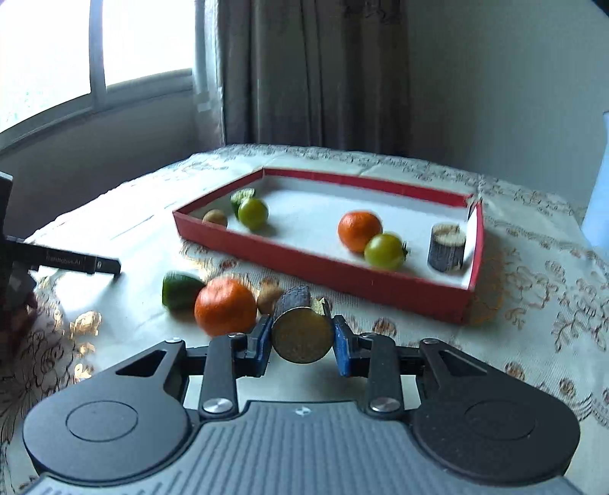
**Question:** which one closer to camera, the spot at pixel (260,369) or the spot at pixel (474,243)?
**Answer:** the spot at pixel (260,369)

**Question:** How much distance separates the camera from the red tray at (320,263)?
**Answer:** around 218 mm

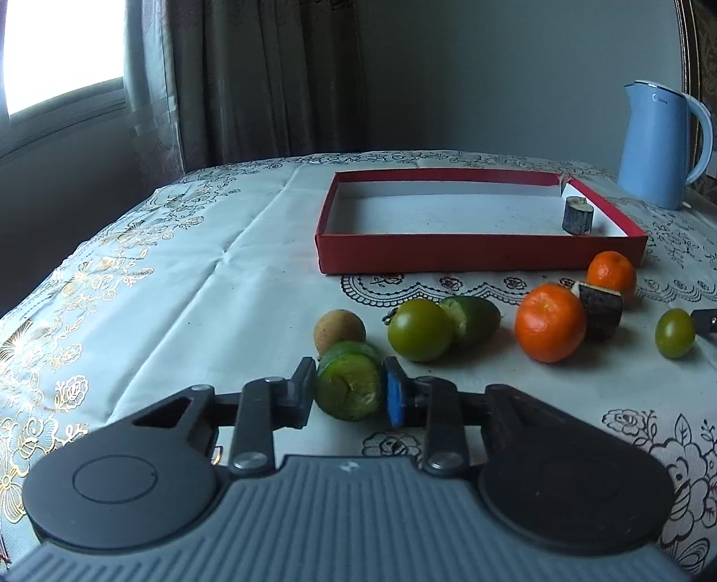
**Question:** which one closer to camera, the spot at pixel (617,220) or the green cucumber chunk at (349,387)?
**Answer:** the green cucumber chunk at (349,387)

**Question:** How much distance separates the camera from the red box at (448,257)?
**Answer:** around 244 mm

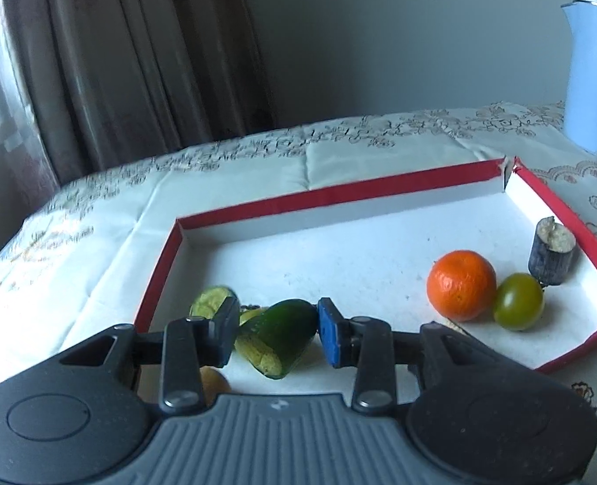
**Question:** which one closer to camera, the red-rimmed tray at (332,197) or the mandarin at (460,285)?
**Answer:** the mandarin

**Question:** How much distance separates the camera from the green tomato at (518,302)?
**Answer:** around 154 mm

